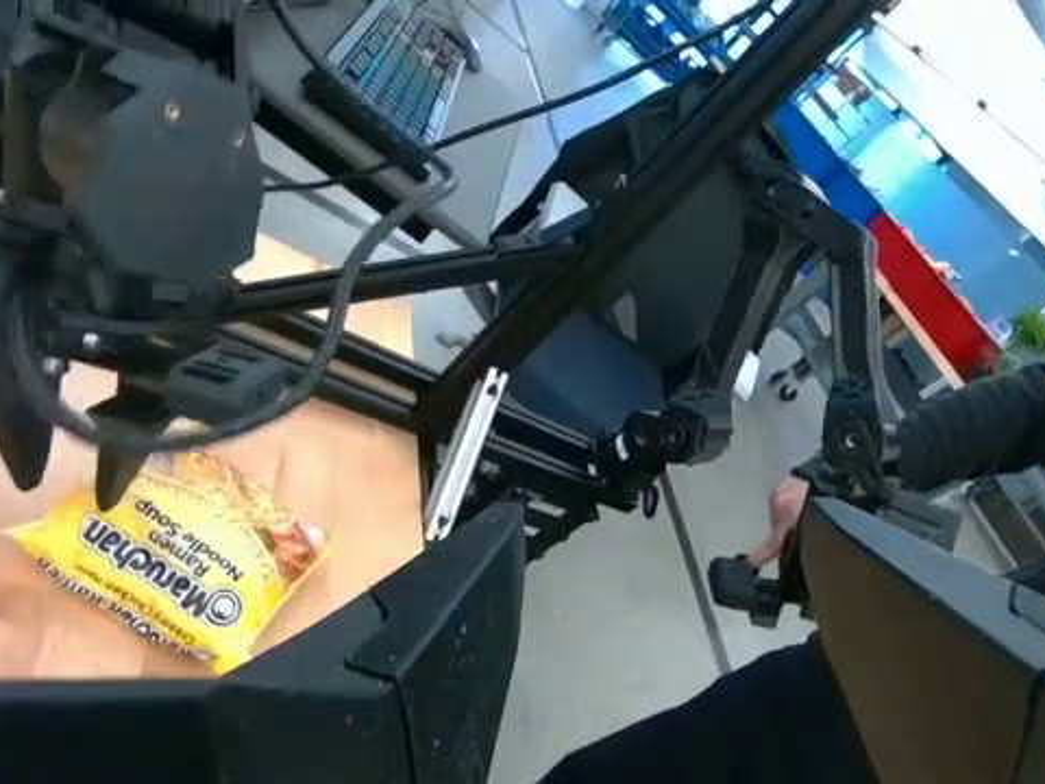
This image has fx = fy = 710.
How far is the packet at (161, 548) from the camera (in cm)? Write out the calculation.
Real span ≈ 10.5 cm
Edge pixels: (116, 618), (217, 463)
Span in the image = sqrt((217 - 116)^2 + (618 - 463)^2) = 185 px
Distance = focal length * real span / span in the image = 710 * 10.5 / 185 = 40.3 cm
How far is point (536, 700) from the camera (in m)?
1.77
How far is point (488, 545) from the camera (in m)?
0.09
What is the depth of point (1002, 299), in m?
4.67
